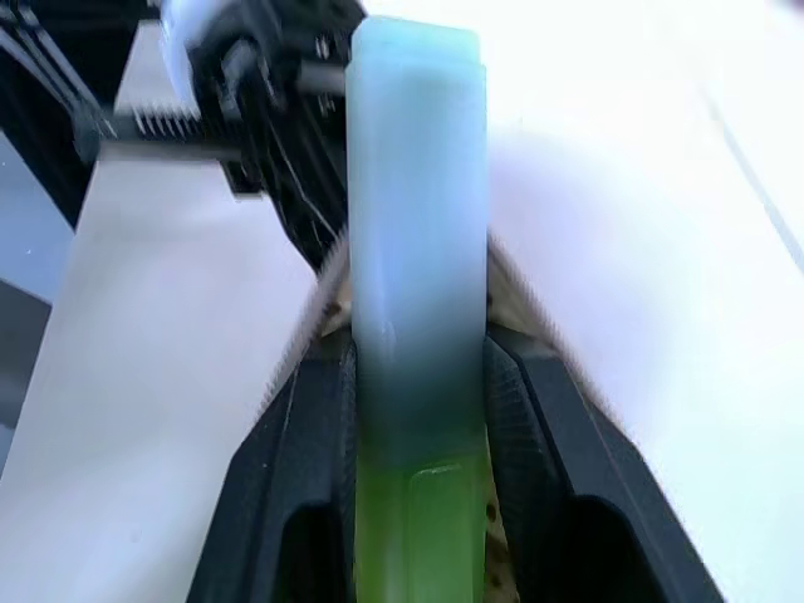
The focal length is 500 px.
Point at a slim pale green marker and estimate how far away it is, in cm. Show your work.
Pixel: (415, 74)
Edges: (353, 311), (483, 309)
Span in pixels = √((483 − 353)² + (311 − 309)²) = 130 px
Actual span ≈ 2.3 cm
Distance = focal length × actual span ÷ span in pixels = 500 × 2.3 ÷ 130 = 8.8 cm
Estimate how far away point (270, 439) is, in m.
0.06
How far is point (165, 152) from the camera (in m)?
0.13
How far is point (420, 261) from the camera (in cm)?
8.5
